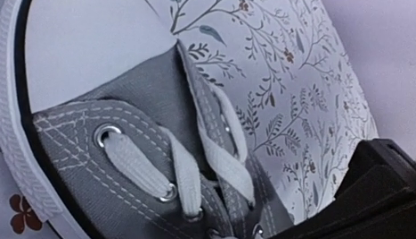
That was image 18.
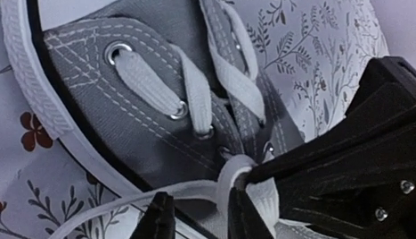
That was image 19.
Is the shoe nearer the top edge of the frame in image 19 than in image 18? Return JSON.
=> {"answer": "yes"}
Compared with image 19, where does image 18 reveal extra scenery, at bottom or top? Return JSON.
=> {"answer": "top"}
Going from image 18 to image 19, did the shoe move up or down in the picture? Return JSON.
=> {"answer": "up"}
